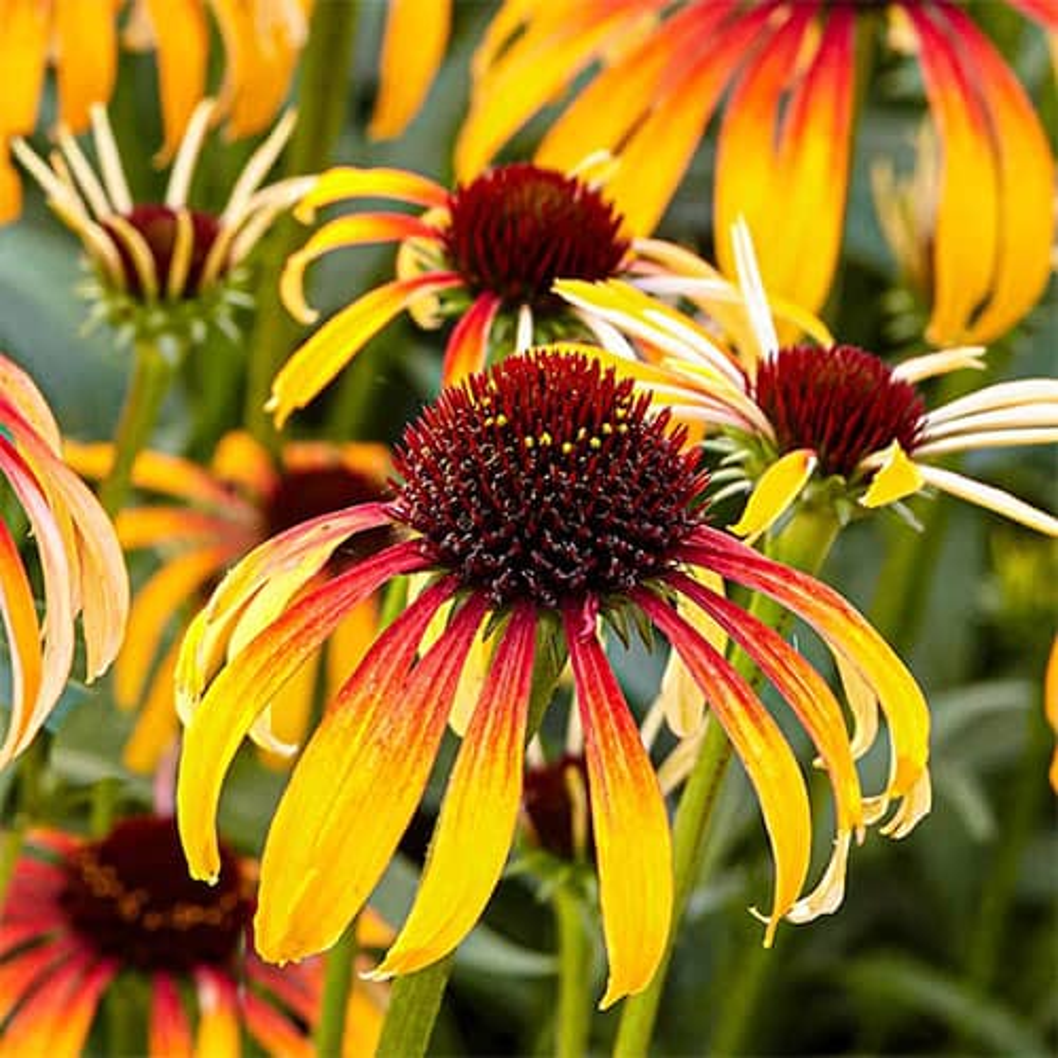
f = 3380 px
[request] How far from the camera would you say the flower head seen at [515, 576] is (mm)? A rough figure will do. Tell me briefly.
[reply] Depth: 365 mm.
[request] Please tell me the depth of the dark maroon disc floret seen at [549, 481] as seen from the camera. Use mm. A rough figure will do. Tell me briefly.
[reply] Around 377 mm.
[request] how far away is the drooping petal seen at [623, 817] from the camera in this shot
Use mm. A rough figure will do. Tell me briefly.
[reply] Approximately 339 mm.
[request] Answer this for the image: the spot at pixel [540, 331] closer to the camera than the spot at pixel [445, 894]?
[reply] Nope
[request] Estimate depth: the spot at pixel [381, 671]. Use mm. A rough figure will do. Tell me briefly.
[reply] It's 351 mm away.
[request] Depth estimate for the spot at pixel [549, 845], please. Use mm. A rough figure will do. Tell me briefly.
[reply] About 457 mm from the camera.
